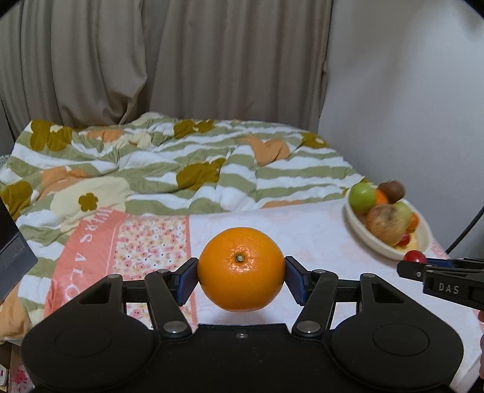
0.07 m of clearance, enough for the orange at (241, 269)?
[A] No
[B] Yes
B

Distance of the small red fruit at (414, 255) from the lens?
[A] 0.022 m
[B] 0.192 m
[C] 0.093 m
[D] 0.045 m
B

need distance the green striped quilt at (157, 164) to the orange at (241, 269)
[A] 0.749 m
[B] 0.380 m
A

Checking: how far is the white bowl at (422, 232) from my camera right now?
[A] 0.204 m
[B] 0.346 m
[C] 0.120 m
B

